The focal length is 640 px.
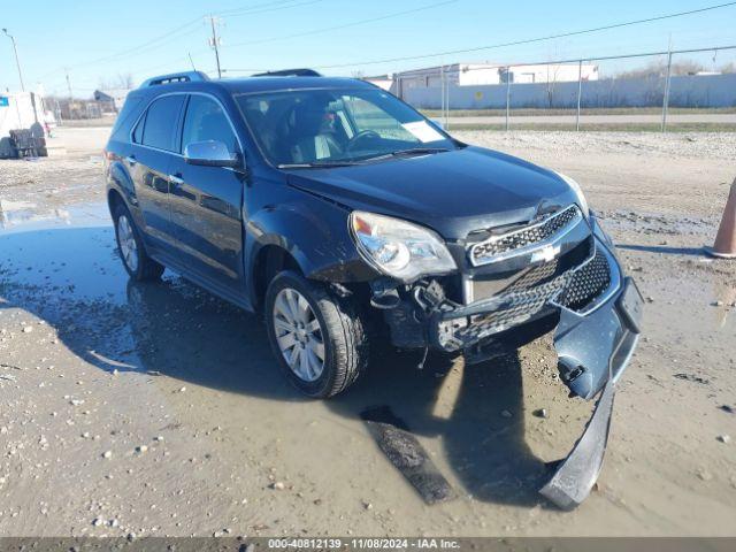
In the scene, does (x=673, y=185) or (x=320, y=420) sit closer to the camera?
(x=320, y=420)

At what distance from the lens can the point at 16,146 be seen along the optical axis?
21.8m

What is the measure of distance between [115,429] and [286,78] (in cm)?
292

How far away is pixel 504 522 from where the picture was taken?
2828mm

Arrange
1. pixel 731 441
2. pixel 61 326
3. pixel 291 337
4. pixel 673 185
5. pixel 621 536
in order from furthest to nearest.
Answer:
pixel 673 185 > pixel 61 326 > pixel 291 337 > pixel 731 441 > pixel 621 536

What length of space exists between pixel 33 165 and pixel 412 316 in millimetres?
19949

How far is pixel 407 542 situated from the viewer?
2.77 metres

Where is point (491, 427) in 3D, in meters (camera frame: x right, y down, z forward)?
(0.69, 0.85, 3.57)

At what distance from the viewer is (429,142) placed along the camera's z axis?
15.7 ft

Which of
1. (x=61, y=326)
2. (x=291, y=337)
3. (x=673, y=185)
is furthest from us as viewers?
(x=673, y=185)

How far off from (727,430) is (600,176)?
9056 mm

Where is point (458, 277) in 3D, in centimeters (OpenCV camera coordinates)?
(46, 1, 328)

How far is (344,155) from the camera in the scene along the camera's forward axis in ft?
14.1

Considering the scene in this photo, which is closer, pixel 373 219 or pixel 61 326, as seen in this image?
pixel 373 219

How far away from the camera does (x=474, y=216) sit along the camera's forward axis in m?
3.31

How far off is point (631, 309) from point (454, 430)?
1.16 m

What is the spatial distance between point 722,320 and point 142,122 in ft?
17.1

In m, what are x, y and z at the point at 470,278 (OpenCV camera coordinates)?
(0.53, 0.01, 3.29)

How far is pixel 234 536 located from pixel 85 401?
71.2 inches

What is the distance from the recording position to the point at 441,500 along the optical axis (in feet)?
9.83

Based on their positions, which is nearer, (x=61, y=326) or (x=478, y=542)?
(x=478, y=542)

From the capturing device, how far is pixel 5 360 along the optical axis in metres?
4.85

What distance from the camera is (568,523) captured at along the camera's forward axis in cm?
281
